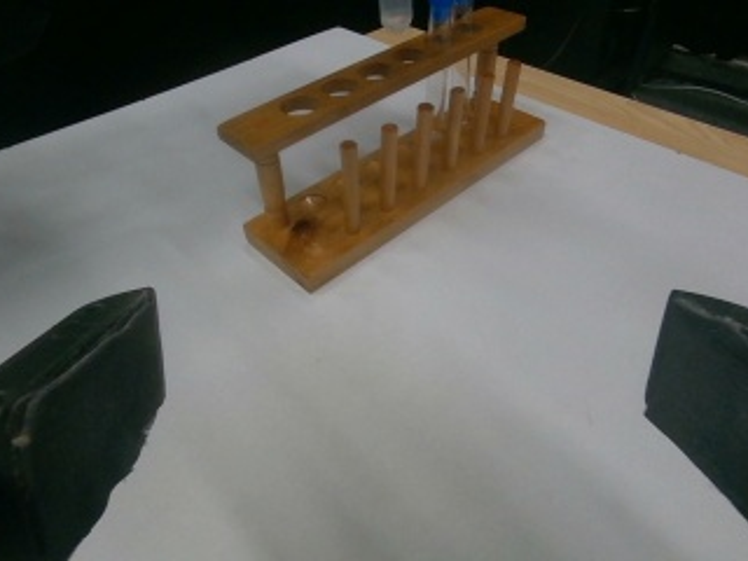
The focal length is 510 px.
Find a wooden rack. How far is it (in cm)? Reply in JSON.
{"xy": [321, 227], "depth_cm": 31.8}
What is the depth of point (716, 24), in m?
1.719
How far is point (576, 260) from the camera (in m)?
0.305
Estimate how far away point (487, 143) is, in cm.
37.0
